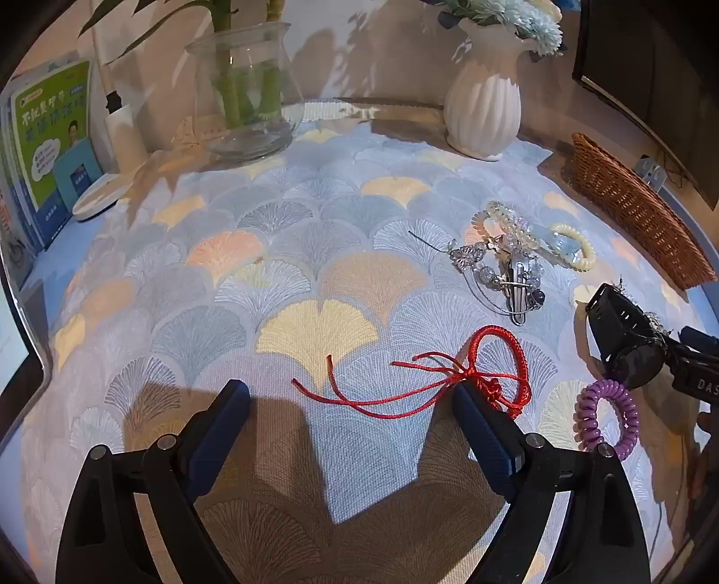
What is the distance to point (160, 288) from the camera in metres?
0.152

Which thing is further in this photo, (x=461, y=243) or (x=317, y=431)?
(x=461, y=243)

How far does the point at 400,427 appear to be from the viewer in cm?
10.9

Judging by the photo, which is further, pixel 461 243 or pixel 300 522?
pixel 461 243

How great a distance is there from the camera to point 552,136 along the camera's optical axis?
1.102ft

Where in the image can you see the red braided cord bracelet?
[494, 369]

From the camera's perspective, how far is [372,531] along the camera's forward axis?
8.3 cm

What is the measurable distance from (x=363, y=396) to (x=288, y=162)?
0.238 meters

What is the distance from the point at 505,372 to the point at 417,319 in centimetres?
5.5

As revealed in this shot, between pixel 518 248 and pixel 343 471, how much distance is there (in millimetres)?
182

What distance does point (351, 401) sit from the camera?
116 mm

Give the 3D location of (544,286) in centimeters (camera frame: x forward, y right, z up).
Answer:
(15.7, 13.1, 1.4)

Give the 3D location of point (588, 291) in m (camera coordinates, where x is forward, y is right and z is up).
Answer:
(0.155, 0.179, 0.012)

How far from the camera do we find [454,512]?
86mm

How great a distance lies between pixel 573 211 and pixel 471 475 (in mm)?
292

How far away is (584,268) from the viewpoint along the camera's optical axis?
0.557ft

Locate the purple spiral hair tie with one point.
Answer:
(607,418)

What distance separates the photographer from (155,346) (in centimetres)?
12.7

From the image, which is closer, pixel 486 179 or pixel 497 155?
pixel 486 179
